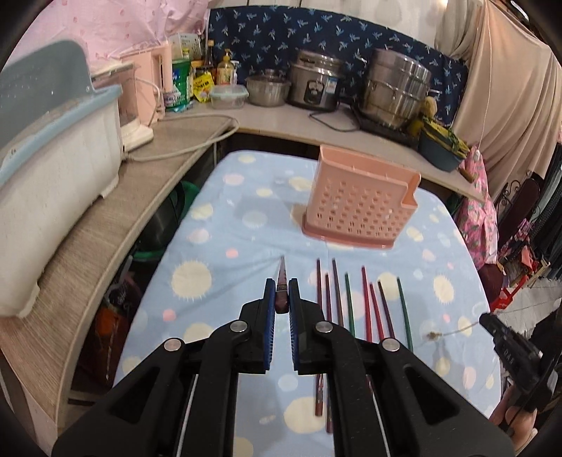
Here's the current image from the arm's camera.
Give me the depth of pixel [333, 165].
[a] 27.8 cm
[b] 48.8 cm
a
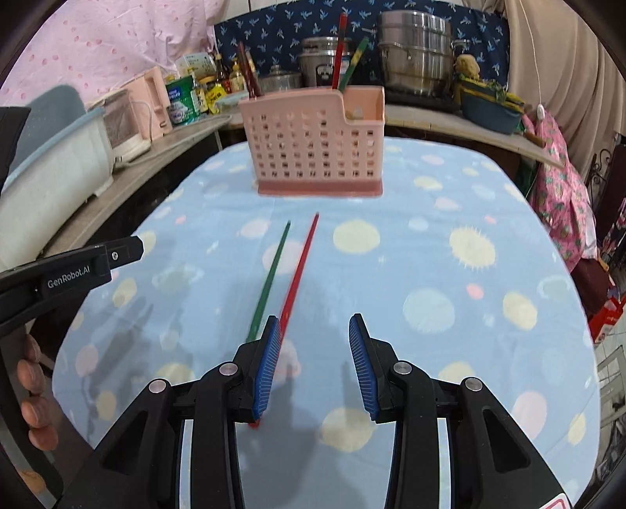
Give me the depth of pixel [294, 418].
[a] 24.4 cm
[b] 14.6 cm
b
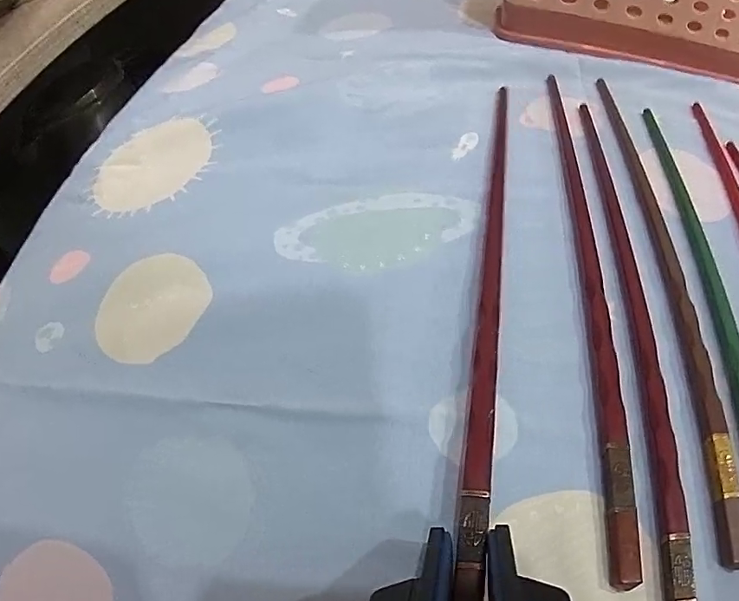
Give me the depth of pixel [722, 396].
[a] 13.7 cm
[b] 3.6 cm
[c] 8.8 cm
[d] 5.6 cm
a
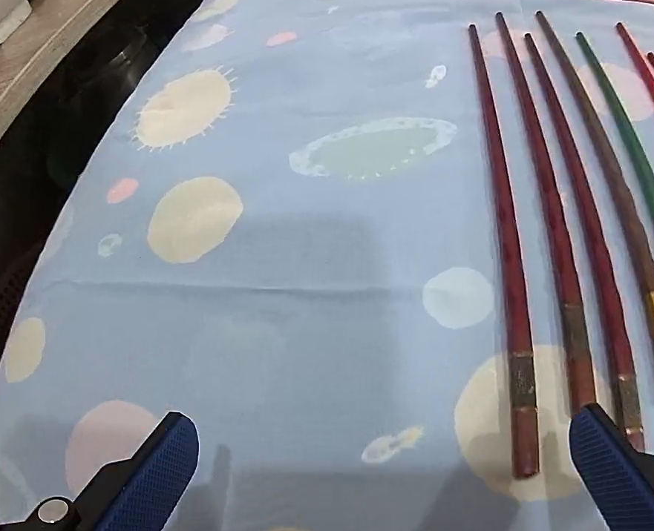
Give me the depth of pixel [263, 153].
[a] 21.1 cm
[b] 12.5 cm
a
